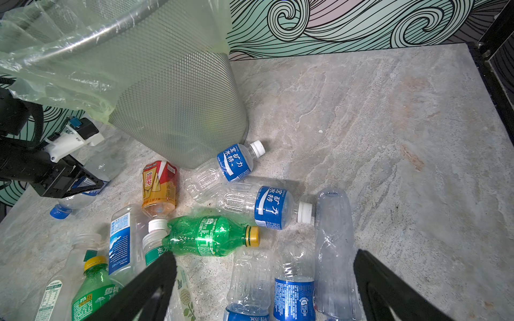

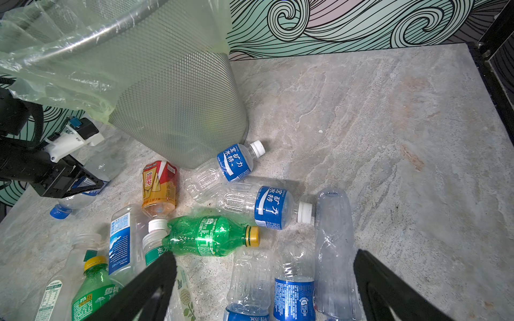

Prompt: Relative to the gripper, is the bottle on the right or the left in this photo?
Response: left

